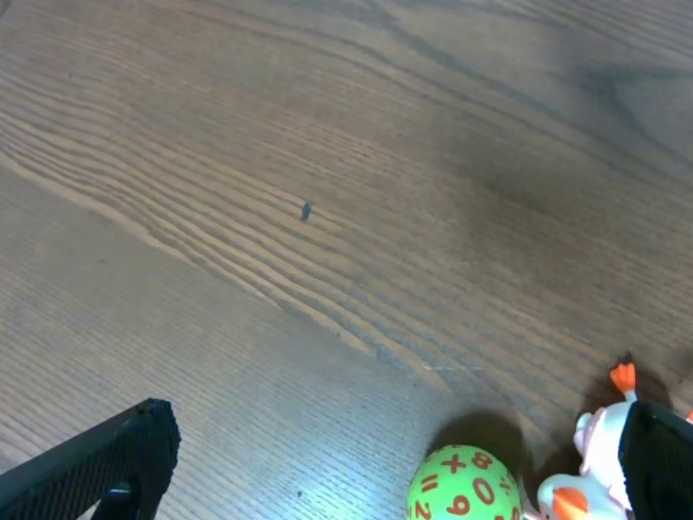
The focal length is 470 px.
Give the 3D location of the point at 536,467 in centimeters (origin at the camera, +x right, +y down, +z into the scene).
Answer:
(12.2, 13.3, 29.0)

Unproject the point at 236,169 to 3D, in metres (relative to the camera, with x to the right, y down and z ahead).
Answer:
(-0.087, -0.072, 0.382)

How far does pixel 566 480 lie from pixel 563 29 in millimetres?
320

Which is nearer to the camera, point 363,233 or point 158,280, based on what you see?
point 363,233

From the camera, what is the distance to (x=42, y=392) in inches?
14.82

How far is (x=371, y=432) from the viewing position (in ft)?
1.040

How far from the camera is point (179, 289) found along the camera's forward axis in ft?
1.214

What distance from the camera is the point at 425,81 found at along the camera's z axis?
363mm

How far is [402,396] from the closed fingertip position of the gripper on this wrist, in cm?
23.3

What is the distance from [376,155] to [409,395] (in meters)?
0.178

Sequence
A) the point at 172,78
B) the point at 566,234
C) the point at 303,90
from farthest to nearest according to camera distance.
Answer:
the point at 172,78 → the point at 303,90 → the point at 566,234

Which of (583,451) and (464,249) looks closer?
(583,451)

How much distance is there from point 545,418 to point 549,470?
0.105ft

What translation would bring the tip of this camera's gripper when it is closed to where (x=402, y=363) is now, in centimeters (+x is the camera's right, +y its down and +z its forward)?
(3.1, 3.7, 22.8)

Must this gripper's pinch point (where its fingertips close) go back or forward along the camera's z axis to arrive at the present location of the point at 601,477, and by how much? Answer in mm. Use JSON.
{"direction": "forward", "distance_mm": 150}

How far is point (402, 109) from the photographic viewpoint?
14.27 inches

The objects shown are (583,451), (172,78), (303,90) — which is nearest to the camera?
(583,451)

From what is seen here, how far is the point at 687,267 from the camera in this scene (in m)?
0.293

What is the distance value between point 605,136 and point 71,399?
44.2 cm

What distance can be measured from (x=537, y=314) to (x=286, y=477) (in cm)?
20.4

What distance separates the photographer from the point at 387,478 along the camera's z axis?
30.9cm

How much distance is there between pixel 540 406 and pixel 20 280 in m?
0.412

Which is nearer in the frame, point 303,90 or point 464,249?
point 464,249

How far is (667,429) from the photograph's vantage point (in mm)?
77

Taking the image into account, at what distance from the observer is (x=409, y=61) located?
370 mm

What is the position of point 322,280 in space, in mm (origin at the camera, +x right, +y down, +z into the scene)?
(-17, 15, 347)

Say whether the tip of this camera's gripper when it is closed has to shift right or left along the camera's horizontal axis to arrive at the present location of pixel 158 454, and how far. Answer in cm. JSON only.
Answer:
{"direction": "left", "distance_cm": 4.4}
